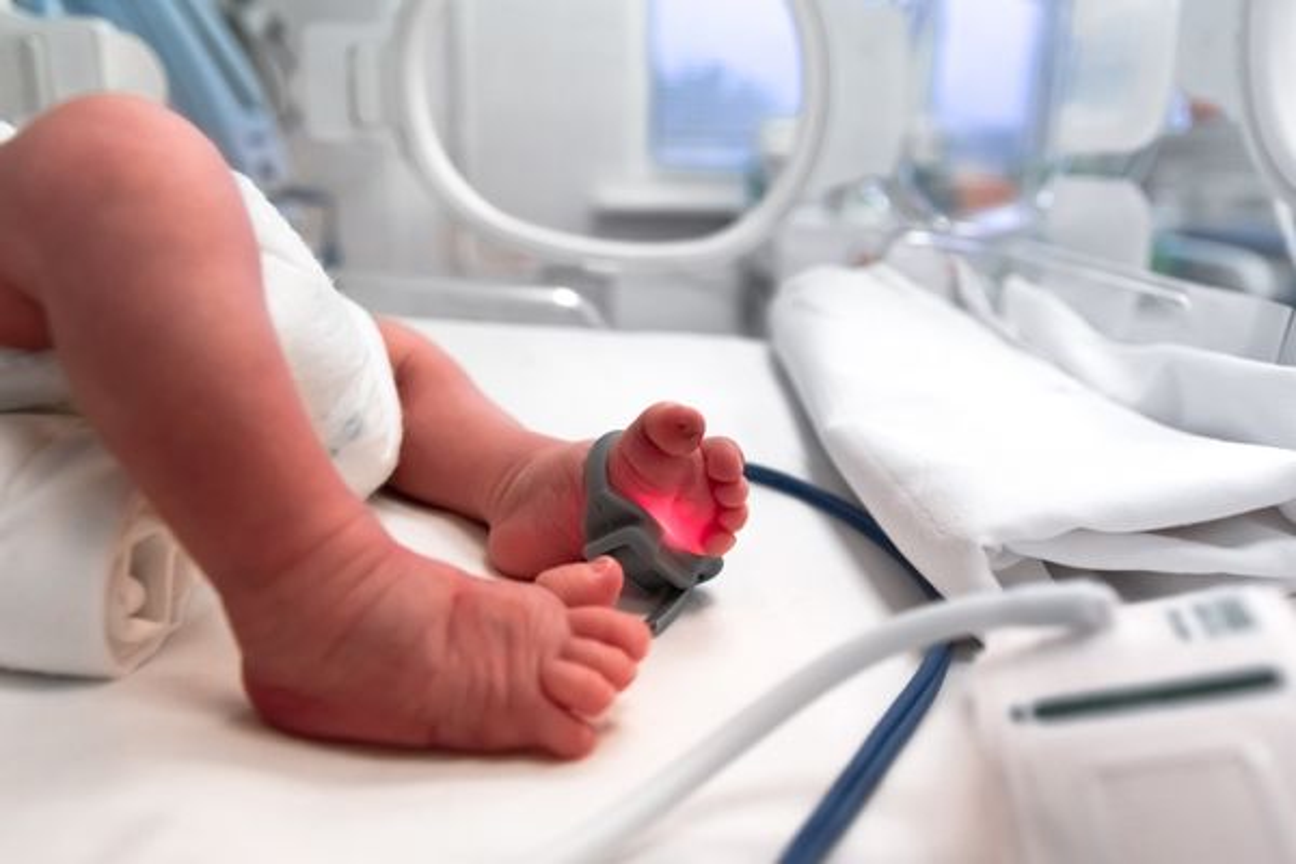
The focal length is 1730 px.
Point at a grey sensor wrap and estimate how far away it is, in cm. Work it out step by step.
Pixel: (638, 541)
Edges: (586, 459), (681, 608)
Size in pixels = sqrt((681 - 586)^2 + (608 - 459)^2) = 177 px
Actual size: about 3.5 cm
Distance from the camera = focal length * actual size / size in pixels = 1730 * 3.5 / 177 = 34.2 cm
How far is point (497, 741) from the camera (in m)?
0.28
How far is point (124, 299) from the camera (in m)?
0.28
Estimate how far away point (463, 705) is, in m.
0.28
